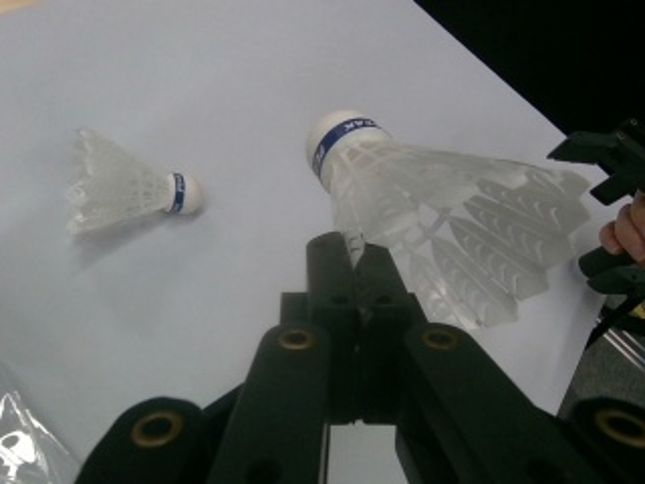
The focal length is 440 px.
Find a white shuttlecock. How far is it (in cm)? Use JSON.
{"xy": [119, 190], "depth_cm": 24.6}
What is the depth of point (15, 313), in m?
0.242
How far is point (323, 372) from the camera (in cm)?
6.4
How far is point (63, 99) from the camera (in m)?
0.304
